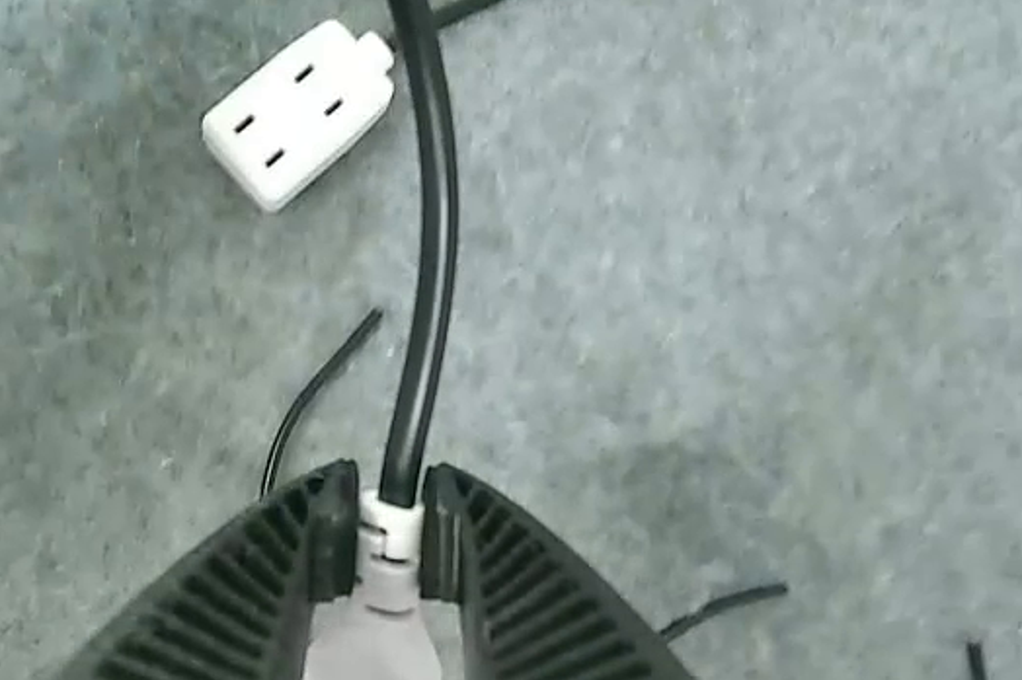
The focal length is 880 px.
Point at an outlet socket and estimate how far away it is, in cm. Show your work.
Location: (295, 112)
Edges: (228, 173), (384, 40)
Span in the image = √((384 − 228)² + (173 − 40)²) = 205 px
Actual span ≈ 6.0 cm
Distance = focal length × actual span ÷ span in the image = 880 × 6.0 ÷ 205 = 25.8 cm
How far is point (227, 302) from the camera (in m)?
0.265
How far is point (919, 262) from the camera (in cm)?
30.0
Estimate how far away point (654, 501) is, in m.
0.286
